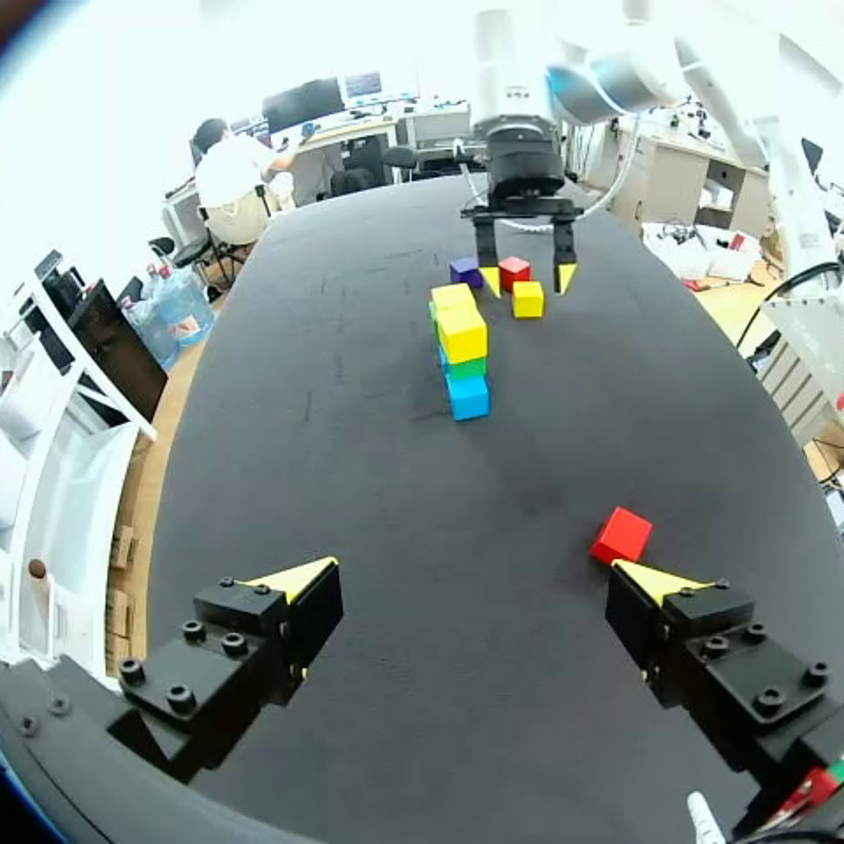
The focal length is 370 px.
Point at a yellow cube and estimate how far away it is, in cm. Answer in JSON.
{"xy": [461, 324], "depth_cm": 26.1}
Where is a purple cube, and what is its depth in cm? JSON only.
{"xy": [465, 268], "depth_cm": 41.0}
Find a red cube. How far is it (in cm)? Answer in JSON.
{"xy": [621, 540], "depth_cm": 22.7}
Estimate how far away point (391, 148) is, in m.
1.504
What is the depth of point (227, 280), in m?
1.959
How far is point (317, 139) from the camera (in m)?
1.594
